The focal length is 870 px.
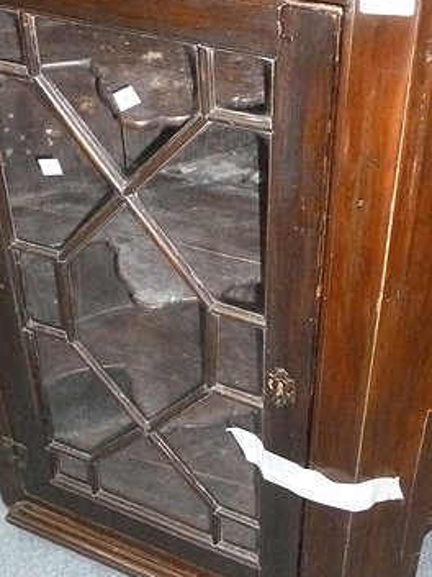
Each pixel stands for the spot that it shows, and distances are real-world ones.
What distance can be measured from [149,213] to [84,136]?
0.10 m

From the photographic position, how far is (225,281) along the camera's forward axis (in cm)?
91

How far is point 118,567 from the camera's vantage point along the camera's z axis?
125 centimetres

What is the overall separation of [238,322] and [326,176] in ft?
0.72

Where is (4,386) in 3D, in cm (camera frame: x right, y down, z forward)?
(-28, 13, 114)

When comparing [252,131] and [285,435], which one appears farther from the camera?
[285,435]

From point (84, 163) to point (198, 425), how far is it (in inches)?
13.9

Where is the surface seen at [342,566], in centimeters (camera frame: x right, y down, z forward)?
(15, 33, 103)

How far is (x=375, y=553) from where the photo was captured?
1049mm

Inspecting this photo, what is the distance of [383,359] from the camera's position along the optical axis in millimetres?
845

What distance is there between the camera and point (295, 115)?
72 cm

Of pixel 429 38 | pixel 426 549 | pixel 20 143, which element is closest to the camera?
pixel 429 38

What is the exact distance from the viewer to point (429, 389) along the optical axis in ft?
2.99

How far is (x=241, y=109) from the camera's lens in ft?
2.51

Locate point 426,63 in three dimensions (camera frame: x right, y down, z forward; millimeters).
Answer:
(158, -170, 658)

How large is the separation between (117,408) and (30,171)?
33cm

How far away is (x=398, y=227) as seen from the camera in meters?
0.75

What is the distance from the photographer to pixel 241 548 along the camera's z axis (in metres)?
1.13

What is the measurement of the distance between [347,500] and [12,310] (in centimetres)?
45

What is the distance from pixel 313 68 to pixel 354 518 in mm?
531

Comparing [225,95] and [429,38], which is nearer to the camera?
[429,38]

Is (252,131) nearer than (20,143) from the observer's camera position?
Yes

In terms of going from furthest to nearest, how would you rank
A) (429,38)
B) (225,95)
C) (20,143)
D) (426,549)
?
(426,549), (20,143), (225,95), (429,38)
